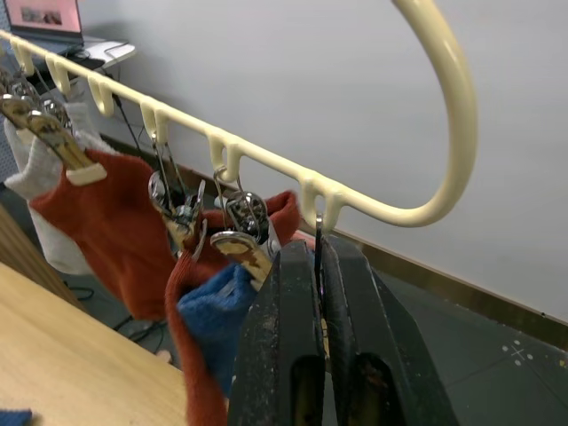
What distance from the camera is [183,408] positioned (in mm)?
283

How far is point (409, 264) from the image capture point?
110.3 cm

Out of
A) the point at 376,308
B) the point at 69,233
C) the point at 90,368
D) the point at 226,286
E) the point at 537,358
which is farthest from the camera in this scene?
the point at 537,358

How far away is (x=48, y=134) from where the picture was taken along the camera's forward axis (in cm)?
16.8

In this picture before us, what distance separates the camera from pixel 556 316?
0.94 m

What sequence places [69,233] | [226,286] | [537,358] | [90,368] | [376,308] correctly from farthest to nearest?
1. [537,358]
2. [90,368]
3. [69,233]
4. [226,286]
5. [376,308]

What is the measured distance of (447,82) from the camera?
0.256ft

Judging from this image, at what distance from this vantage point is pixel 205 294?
13.8cm

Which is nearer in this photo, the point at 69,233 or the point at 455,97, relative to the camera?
the point at 455,97

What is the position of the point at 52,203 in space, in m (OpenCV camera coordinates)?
(-0.137, -0.004, 0.203)

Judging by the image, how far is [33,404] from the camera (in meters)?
0.28

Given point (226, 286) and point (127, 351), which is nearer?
point (226, 286)

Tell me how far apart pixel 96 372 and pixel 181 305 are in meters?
0.23

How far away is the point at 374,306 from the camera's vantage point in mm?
69

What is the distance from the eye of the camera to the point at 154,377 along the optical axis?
298 mm

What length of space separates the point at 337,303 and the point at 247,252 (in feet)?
0.20

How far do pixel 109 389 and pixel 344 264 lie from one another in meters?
0.30

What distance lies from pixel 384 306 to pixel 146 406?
29.1 centimetres

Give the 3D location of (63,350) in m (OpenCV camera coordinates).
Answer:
(-0.204, 0.129, 0.315)

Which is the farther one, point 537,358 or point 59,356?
point 537,358

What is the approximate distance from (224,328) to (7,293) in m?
0.35

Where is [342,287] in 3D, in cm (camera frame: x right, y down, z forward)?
(1.2, 1.6, 7.4)

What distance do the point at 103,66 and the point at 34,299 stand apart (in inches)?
29.30
